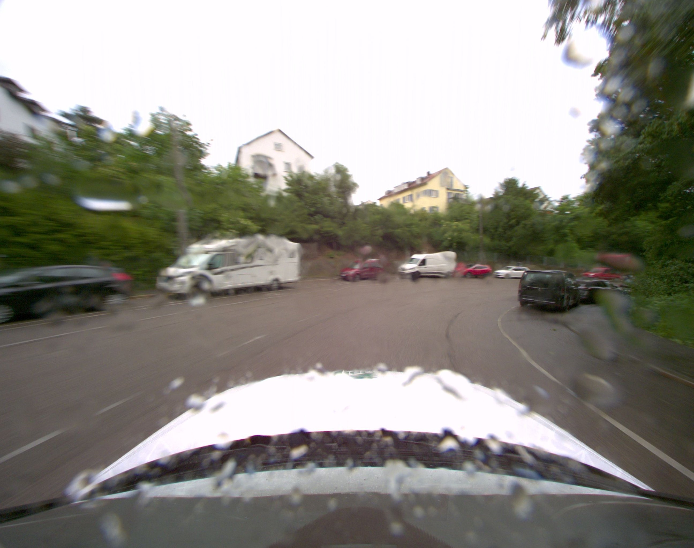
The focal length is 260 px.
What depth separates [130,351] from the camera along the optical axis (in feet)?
15.4

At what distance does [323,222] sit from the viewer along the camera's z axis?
2602 centimetres

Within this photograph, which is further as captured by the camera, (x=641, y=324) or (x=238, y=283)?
(x=238, y=283)

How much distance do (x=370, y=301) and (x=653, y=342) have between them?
27.6 ft

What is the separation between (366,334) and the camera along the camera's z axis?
628 centimetres

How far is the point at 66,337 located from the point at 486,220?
4162 cm

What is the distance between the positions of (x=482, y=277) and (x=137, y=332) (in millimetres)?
31405

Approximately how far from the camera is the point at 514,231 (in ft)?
112

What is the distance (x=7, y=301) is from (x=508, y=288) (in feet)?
84.1

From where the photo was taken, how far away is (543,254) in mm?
36344

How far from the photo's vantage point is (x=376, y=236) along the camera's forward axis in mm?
30508

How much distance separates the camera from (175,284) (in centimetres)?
1071

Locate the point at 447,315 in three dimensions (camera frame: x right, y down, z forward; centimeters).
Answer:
(351, 155, 958)

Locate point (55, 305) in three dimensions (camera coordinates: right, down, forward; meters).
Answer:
(-8.25, 0.92, 7.21)

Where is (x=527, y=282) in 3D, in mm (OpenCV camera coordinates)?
(8415, 465, 12413)

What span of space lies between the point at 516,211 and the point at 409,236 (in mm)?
15298

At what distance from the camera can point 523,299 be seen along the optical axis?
12.6m

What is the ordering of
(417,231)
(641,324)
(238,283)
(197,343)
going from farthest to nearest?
(417,231) → (238,283) → (641,324) → (197,343)

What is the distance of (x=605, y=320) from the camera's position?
30.2 feet

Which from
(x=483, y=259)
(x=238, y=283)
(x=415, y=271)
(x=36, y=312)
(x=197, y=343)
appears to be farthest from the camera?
(x=483, y=259)

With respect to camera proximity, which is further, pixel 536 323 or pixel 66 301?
pixel 536 323

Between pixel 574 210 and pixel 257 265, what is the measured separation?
4056 cm

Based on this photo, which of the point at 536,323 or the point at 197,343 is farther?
the point at 536,323
